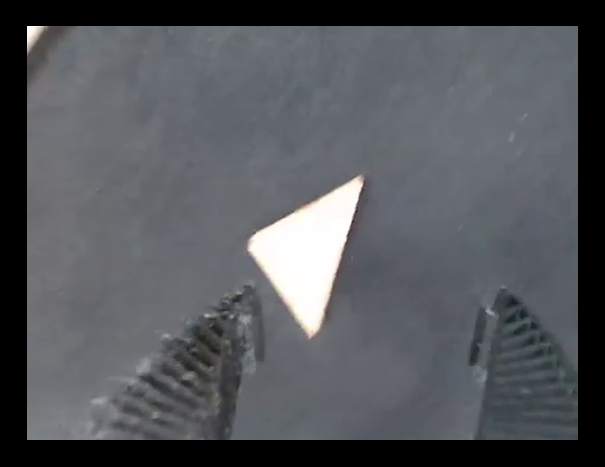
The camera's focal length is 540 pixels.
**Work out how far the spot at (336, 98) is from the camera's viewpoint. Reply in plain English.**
Along the camera's viewing axis, the spot at (336, 98) is 14.5 centimetres out.

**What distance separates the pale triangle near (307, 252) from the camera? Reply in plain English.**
The distance between the lens and the pale triangle near (307, 252) is 16.0 centimetres.

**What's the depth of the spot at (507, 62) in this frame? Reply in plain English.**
The depth of the spot at (507, 62) is 14.8 centimetres.

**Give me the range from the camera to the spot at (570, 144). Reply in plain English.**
The z-distance from the camera to the spot at (570, 144) is 16.0 centimetres.

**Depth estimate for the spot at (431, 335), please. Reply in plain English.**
The camera's distance to the spot at (431, 335) comes out to 17.7 centimetres.

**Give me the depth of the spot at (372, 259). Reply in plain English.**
In this image, the depth of the spot at (372, 259) is roughly 16.4 centimetres.

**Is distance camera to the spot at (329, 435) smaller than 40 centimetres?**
Yes.

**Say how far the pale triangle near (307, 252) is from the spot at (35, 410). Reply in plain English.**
A straight line from the pale triangle near (307, 252) to the spot at (35, 410) would be 9.5 centimetres long.

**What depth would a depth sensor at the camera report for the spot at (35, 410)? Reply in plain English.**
Along the camera's viewing axis, the spot at (35, 410) is 16.6 centimetres out.

